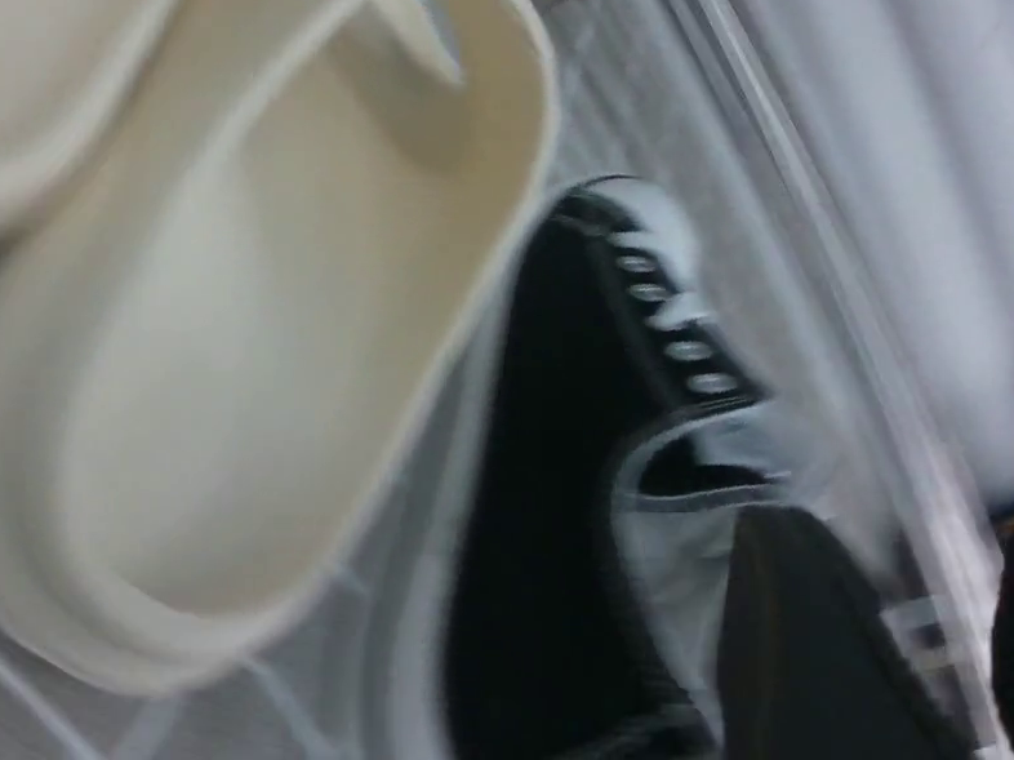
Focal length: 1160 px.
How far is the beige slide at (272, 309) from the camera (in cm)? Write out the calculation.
Physical size: about 9.1 cm
Endpoints: (80, 185), (426, 409)
Apparent size = sqrt((426 - 80)^2 + (409 - 185)^2) = 412 px
Distance from the camera = focal length * physical size / apparent size = 1160 * 9.1 / 412 = 25.6 cm
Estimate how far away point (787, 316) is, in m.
0.748
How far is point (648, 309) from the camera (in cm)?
35.1
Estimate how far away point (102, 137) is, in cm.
23.0
